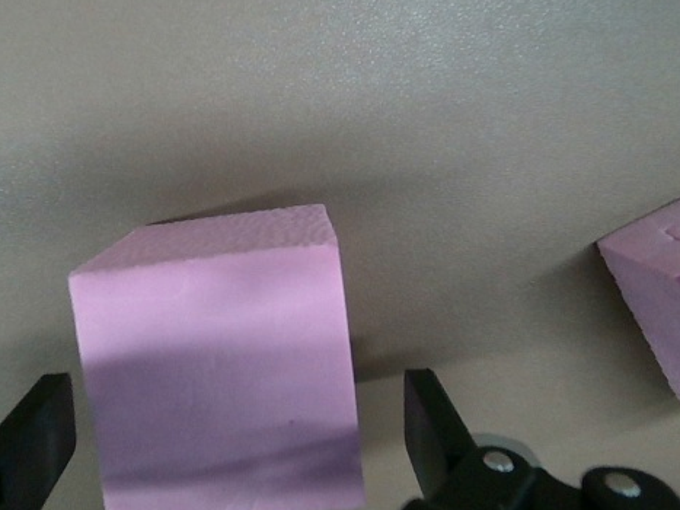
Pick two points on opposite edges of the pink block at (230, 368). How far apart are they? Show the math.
Real size ≈ 5.8 cm
Edge pixels: (86, 386), (349, 354)
Size in the image = √((349 - 86)² + (386 - 354)²) = 265 px
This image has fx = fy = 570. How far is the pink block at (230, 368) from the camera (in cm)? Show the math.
Depth = focal length × real size / size in the image = 570 × 5.8 / 265 = 12.5 cm
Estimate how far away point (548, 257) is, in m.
0.17
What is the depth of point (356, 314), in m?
0.18
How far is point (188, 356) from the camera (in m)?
0.12
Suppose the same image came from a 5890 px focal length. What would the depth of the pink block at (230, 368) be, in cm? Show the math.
Depth = focal length × real size / size in the image = 5890 × 5.8 / 265 = 128.9 cm
